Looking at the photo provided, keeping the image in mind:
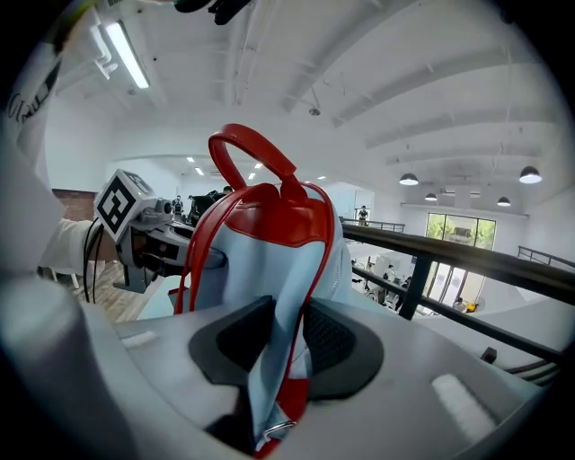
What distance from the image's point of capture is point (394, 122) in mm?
2570

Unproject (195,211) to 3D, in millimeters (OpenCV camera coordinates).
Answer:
(-882, -185, 1159)

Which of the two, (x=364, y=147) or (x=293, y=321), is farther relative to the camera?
(x=364, y=147)

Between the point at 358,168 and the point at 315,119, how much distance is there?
2.328 meters

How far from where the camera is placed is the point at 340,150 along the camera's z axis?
3879 mm

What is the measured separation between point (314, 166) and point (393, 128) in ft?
9.077

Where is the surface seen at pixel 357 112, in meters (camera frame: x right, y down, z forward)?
(1.846, -3.113, 2.671)

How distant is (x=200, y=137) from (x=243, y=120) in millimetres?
1135

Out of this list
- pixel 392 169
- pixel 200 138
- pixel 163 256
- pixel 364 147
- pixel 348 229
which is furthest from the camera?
pixel 392 169

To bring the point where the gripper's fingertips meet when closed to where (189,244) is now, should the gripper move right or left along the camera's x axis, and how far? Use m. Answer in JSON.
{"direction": "left", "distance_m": 0.125}

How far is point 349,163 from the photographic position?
4142 mm

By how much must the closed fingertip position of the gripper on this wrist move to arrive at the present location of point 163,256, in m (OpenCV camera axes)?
(-0.159, -0.019, 0.036)

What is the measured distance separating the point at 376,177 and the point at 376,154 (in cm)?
90.7

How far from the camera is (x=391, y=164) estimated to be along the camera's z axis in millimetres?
4505

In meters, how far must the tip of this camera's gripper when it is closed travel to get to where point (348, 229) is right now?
0.742

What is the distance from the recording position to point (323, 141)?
359.0 centimetres

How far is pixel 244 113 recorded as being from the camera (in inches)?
103.91

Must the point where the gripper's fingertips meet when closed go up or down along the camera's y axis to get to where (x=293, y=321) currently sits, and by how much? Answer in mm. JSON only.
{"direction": "down", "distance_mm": 29}

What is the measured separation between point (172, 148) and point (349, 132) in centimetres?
513.7

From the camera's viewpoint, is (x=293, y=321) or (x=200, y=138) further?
(x=200, y=138)

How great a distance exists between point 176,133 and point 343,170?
493.9 centimetres

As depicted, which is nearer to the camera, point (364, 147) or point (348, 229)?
point (348, 229)

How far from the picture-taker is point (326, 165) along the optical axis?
3.898 meters

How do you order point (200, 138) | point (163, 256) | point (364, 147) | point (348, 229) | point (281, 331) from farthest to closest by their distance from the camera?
point (364, 147), point (200, 138), point (348, 229), point (163, 256), point (281, 331)

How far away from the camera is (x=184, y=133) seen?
240.0 centimetres

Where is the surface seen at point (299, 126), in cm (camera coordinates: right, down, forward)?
(34.6, -288.4, 319.6)

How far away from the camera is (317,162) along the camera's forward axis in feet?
12.340
